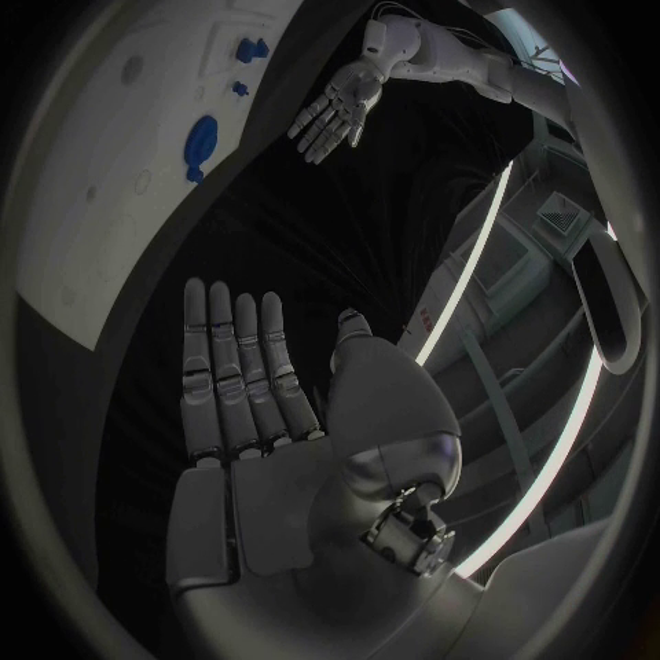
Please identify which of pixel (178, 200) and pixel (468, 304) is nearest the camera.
pixel (178, 200)
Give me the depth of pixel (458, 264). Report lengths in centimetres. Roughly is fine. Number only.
226
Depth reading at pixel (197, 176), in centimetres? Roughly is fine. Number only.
19
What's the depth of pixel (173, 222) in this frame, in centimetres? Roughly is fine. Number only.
22
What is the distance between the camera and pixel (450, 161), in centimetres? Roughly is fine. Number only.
81
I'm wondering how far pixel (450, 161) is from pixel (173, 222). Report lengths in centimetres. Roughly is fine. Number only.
136
